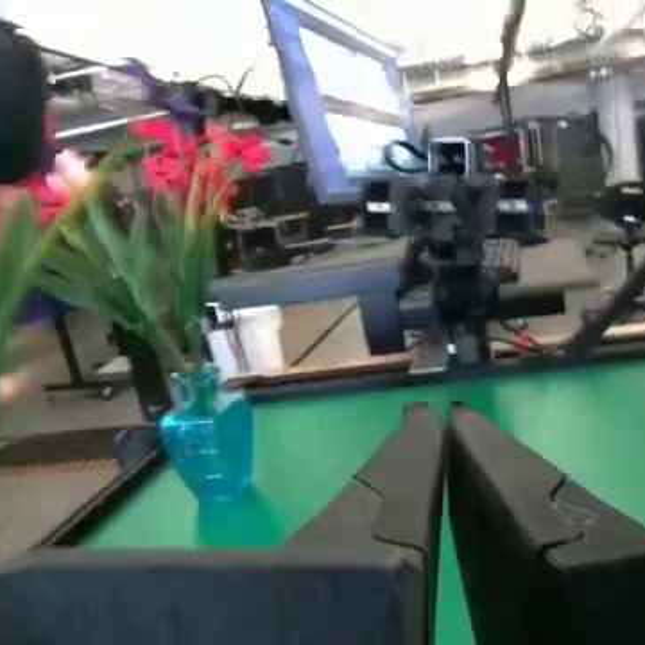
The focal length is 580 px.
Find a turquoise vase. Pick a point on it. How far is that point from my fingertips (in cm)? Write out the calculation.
Where the fingertips would meet: pixel (444, 429), depth: about 11.0 cm
Turquoise vase: pixel (208, 421), depth: about 52.7 cm
Ahead = object depth - fingertip depth = 52.7 - 11.0 = 41.7 cm
Right of the fingertips: about -17.5 cm
Down from the fingertips: about 6.6 cm
Straight-line distance = sqrt(ahead^2 + right^2 + down^2) = sqrt(41.7^2 + (-17.5)^2 + 6.6^2) = 45.7 cm
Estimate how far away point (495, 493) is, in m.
0.07
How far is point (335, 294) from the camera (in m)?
1.11
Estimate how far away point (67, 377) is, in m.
4.42
